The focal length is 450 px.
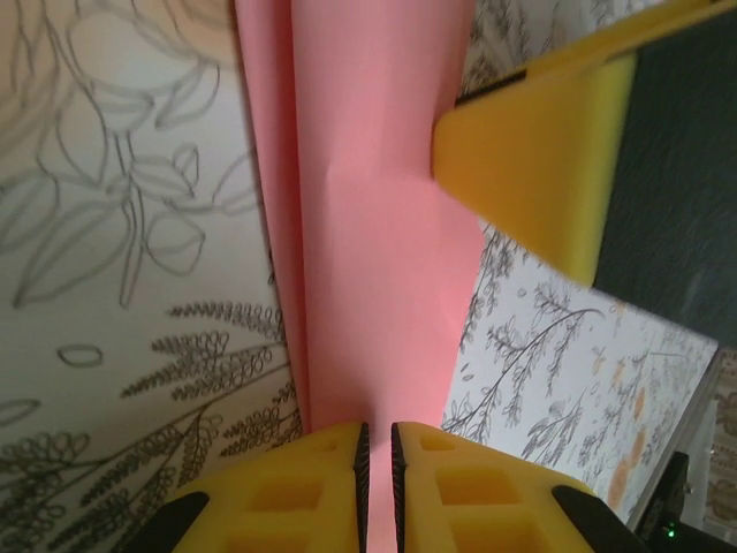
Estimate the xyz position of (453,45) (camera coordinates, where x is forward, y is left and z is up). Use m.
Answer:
(0.104, -0.019, 0.054)

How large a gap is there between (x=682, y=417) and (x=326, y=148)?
1.579ft

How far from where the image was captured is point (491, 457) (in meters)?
0.072

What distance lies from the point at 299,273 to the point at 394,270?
0.024m

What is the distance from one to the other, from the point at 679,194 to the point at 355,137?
0.055 m

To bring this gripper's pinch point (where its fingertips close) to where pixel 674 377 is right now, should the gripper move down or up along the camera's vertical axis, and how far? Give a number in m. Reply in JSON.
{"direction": "down", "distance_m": 0.048}

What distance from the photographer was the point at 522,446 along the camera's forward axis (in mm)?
173

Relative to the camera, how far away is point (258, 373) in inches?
3.32

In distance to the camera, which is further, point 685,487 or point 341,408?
point 685,487

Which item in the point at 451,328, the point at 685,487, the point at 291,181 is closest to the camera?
the point at 291,181

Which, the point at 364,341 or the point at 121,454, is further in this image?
the point at 364,341

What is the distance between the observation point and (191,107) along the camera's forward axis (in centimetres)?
6.9

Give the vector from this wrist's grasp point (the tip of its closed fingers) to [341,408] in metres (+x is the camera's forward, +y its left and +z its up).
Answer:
(0.004, 0.009, 0.006)

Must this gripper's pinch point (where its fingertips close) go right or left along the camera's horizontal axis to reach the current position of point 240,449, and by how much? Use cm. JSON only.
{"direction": "left", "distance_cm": 2.7}

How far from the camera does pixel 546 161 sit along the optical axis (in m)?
0.072

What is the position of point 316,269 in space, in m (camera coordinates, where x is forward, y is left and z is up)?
(0.087, 0.011, 0.002)

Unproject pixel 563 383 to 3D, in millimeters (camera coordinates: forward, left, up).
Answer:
(194, -83, -46)

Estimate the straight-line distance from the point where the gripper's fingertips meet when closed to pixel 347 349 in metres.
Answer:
0.020

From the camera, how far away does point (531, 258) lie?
15.6cm

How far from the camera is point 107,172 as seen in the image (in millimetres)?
62

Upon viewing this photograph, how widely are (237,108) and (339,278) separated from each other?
0.036 meters

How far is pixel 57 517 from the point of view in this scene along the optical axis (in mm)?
64

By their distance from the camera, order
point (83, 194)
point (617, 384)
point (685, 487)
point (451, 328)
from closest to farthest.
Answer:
point (83, 194)
point (451, 328)
point (617, 384)
point (685, 487)

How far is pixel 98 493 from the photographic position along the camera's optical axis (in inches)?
2.64

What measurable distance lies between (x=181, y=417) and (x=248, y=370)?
1.4 cm

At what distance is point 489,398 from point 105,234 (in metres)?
0.124
